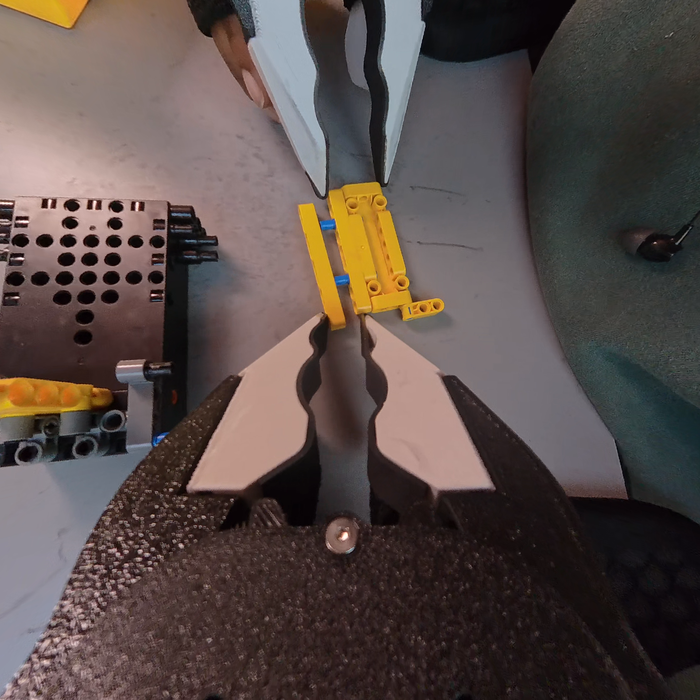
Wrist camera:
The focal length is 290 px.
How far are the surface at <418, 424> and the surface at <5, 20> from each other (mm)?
290 mm
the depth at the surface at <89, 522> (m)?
0.121 m
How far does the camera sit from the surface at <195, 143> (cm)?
16.1 cm
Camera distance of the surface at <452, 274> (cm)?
17.4 cm
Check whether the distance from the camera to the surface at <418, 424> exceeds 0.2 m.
no
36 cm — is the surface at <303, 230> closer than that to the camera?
yes
